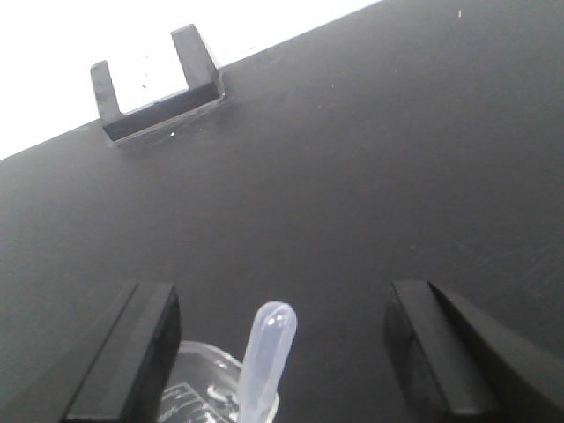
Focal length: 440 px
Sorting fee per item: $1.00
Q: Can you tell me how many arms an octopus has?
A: An octopus has eight arms.
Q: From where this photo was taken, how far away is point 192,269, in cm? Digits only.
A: 33.5
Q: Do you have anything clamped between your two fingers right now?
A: No, the fingers look open
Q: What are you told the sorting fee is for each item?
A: The sorting fee is $1.00 per item.
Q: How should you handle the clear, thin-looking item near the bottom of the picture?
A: Grip it gently and close slowly, because it looks thin and could crush or crack.
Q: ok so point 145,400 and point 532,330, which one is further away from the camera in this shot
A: point 532,330
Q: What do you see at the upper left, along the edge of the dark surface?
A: A black U-shaped bracket
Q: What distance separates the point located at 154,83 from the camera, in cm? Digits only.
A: 52.9
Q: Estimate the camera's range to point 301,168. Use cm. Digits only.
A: 37.5
